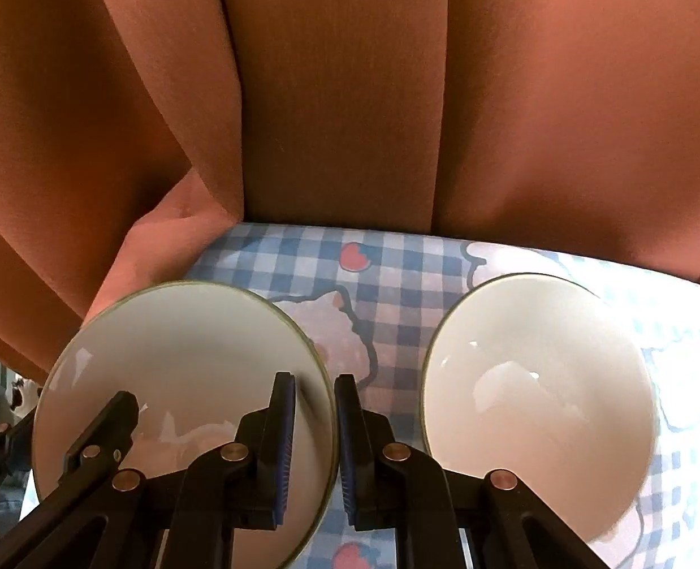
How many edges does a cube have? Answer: A cube has twelve edges.
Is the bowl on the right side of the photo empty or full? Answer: Empty
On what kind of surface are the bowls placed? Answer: The bowls are placed on a surface with a blue-and-white checked pattern decorated with hearts and cartoon figures.
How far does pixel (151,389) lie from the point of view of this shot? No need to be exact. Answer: That's 130 mm.
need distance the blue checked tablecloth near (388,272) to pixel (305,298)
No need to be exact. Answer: They're about 59 mm apart.
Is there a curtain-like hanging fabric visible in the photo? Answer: Yes, an orange-brown fabric hangs in folds across the top of the photo.
